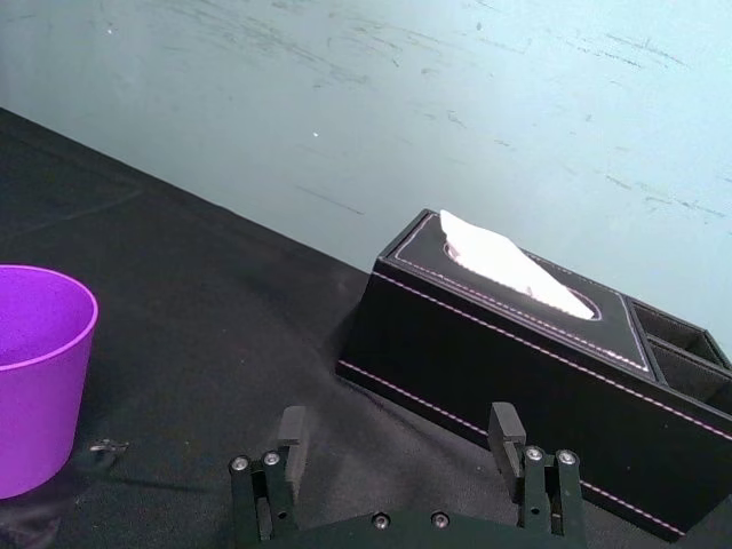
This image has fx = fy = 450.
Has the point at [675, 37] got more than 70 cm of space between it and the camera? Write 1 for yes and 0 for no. 0
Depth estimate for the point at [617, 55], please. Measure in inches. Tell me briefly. From the viewpoint of this photo, the point at [617, 55] is 21 in away.
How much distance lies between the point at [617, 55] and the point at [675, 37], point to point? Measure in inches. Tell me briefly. distance from the point at [617, 55] to the point at [675, 37] is roughly 2 in
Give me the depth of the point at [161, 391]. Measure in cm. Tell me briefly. The point at [161, 391] has a depth from the camera of 25 cm.
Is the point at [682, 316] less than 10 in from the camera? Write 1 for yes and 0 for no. 0
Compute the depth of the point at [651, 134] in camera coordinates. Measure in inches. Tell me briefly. From the viewpoint of this photo, the point at [651, 134] is 21 in away.
